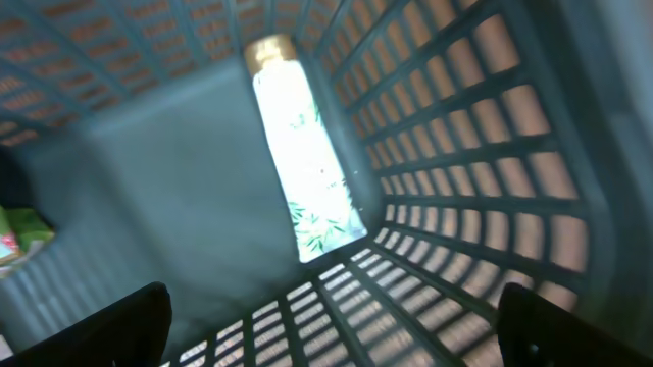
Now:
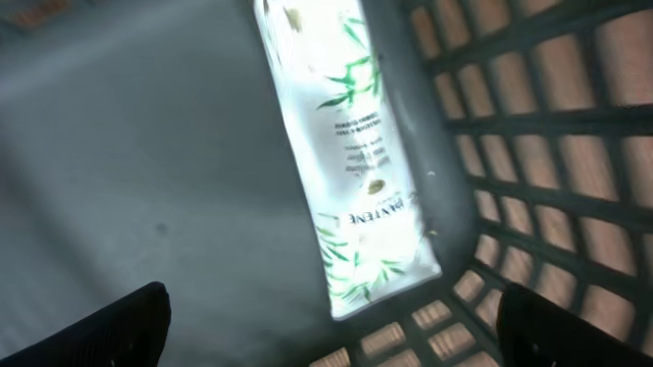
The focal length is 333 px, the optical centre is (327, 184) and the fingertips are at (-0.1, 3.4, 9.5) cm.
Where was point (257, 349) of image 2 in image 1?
[250, 289]
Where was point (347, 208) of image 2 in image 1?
[305, 185]
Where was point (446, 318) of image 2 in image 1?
[373, 257]
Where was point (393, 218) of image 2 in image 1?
[332, 191]
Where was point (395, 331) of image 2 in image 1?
[341, 268]
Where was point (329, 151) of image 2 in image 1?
[294, 154]
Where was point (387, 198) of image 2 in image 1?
[327, 179]
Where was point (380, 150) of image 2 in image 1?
[321, 152]
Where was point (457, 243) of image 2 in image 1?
[375, 213]
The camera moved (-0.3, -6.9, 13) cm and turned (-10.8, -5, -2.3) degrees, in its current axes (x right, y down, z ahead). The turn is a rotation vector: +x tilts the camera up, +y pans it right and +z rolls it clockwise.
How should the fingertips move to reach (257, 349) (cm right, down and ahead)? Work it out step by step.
Same point in image 1: (250, 289)
Lens distortion: small
With the camera's turn undone = (250, 289) rotated by (10.8, 5, 2.3) degrees = (280, 220)
Disparity in y = 220 - 349 = -129 px
Pixels from centre = 220 - 184 = 36 px
Depth = (focal length · move down - pixels from centre · move ahead) / disparity = (333 · (-6.9) - 36 · 13) / (-129) = (-2297.7 - 468) / (-129) = -2765.7 / (-129) = 21.4 cm
Right of the camera = (x - centre x) · depth / focal length = (257 - 327) · 21.4 / 333 = -4.5 cm
Down from the camera = (y - centre y) · depth / focal length = (349 - 184) · 21.4 / 333 = 10.6 cm
Offset = (right, down, depth) - fingertips = (-4.5, 10.6, 21.4) - (-0.1, 3.4, 9.5) = (-4.4, 7.2, 11.9) cm
Between the fingers? no
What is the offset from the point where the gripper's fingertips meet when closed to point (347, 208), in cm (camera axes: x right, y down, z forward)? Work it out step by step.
Same point in image 1: (305, 185)
Lens distortion: small
With the camera's turn undone = (305, 185) rotated by (10.8, 5, 2.3) degrees = (335, 121)
Disparity in y = 121 - 208 = -87 px
Pixels from centre = 121 - 184 = -63 px
Depth = (focal length · move down - pixels from centre · move ahead) / disparity = (333 · (-6.9) - (-63) · 13) / (-87) = (-2297.7 - (-819)) / (-87) = -1478.7 / (-87) = 17.0 cm
Right of the camera = (x - centre x) · depth / focal length = (347 - 327) · 17.0 / 333 = 1.0 cm
Down from the camera = (y - centre y) · depth / focal length = (208 - 184) · 17.0 / 333 = 1.2 cm
Offset = (right, down, depth) - fingertips = (1.0, 1.2, 17.0) - (-0.1, 3.4, 9.5) = (1.1, -2.2, 7.5) cm
Between the fingers? no
